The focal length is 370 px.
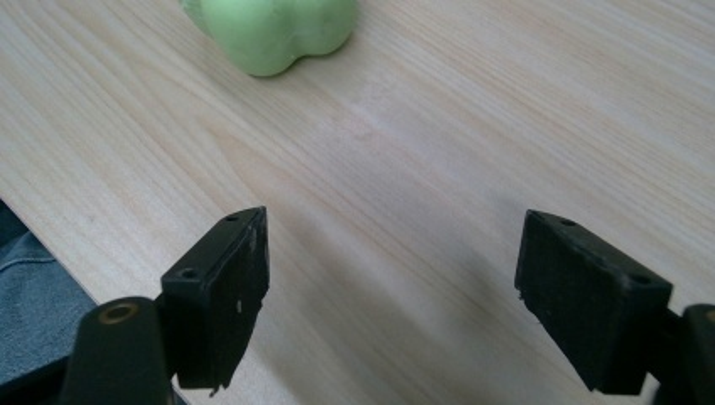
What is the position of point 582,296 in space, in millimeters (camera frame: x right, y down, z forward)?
(43, 18, 70)

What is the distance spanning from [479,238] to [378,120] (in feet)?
0.180

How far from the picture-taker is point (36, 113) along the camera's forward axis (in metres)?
0.141

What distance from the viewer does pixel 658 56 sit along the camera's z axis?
139 millimetres

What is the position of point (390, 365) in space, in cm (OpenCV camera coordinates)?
(1.0, 5.0, 11.2)

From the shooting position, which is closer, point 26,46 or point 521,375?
point 521,375

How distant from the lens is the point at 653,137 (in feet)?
0.426

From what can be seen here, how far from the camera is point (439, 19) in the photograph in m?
0.147

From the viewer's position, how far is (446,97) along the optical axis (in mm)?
137

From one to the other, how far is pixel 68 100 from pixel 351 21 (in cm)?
11.5

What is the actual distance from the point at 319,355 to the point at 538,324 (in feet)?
0.227

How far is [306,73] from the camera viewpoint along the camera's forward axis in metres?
0.142

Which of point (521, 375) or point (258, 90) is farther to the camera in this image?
point (258, 90)

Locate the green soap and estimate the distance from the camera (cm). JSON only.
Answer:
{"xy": [275, 29], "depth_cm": 11.7}

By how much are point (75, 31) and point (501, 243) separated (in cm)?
18.9

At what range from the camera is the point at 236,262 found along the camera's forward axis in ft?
0.241

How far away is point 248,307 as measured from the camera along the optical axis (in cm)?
7.9

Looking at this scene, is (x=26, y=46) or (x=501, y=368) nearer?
(x=501, y=368)
